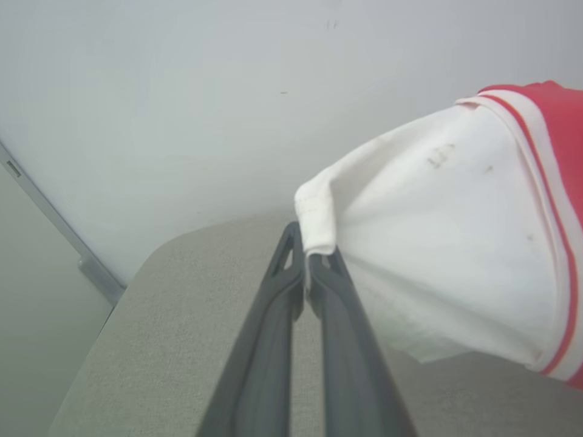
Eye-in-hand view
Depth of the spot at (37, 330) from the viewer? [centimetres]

66.5 centimetres

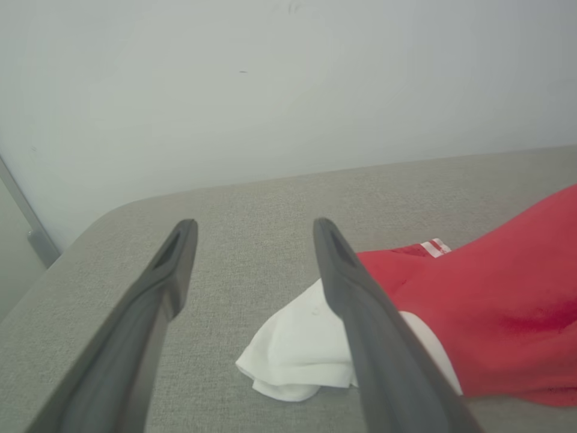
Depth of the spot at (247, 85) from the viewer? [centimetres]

56.7 centimetres

